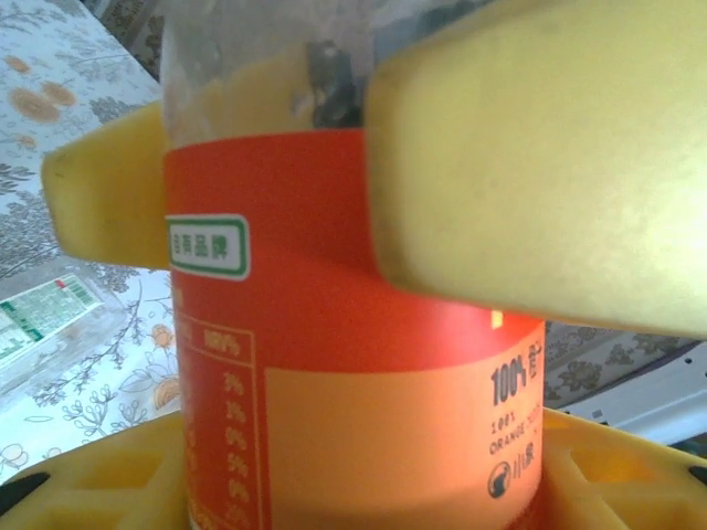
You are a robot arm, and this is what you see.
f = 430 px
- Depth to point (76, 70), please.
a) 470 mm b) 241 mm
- a
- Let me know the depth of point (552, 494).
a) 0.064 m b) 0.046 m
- a
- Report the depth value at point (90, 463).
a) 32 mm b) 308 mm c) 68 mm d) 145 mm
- c
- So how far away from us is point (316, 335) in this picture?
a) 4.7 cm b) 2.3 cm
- a
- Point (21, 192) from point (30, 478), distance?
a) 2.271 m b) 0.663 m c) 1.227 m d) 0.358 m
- d
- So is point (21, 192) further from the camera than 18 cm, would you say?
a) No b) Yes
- b
